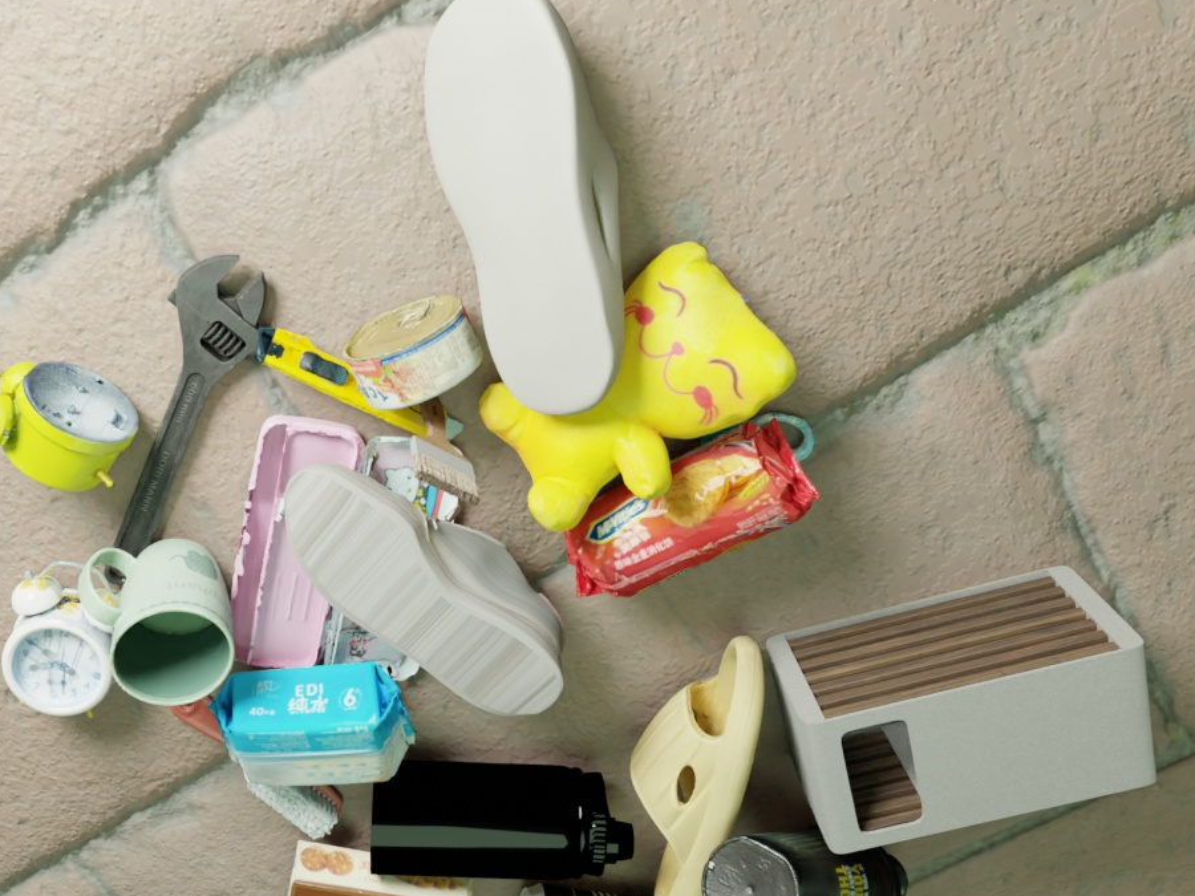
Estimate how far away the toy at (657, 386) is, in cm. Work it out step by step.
Opposite edges: (531, 514), (768, 328)
Real span across the view ≈ 20.0 cm
Apparent span = sqrt((768 - 531)^2 + (514 - 328)^2) = 301 px
Focal length ≈ 1220 px
Distance from the camera = focal length * real span / apparent span = 1220 * 20.0 / 301 = 81.1 cm
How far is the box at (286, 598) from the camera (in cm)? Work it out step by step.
Opposite edges: (337, 422), (293, 667)
Real span across the view ≈ 18.2 cm
Apparent span = sqrt((337 - 293)^2 + (667 - 422)^2) = 249 px
Distance from the camera = focal length * real span / apparent span = 1220 * 18.2 / 249 = 89.2 cm
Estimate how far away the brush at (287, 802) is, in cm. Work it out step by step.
Opposite edges: (175, 706), (333, 828)
Real span across the view ≈ 15.8 cm
Apparent span = sqrt((333 - 175)^2 + (828 - 706)^2) = 200 px
Distance from the camera = focal length * real span / apparent span = 1220 * 15.8 / 200 = 96.4 cm
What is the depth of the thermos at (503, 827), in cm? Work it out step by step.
Opposite edges: (372, 819), (633, 827)
Real span across the view ≈ 20.2 cm
Apparent span = sqrt((633 - 372)^2 + (827 - 819)^2) = 261 px
Distance from the camera = focal length * real span / apparent span = 1220 * 20.2 / 261 = 94.4 cm
